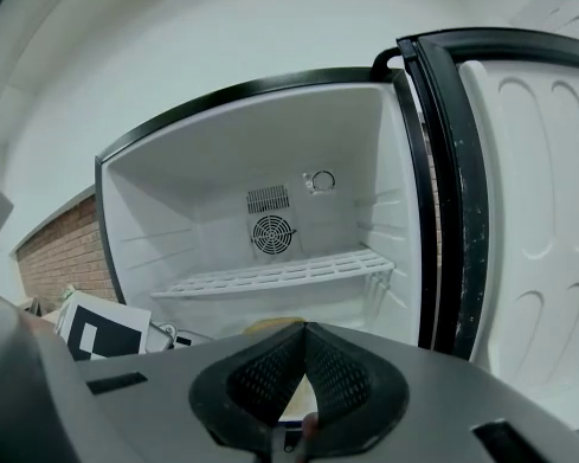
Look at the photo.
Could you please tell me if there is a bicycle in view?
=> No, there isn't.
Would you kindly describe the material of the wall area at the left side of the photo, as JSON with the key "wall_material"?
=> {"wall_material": "brick"}
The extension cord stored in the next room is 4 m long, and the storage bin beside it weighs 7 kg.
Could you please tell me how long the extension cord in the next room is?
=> The extension cord is 4 m long.
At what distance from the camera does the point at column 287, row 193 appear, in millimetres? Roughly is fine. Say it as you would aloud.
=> Three hundred seventy-one millimetres.
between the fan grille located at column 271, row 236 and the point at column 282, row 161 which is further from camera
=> The fan grille located at column 271, row 236.
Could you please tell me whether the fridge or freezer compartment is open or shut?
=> The compartment is open.
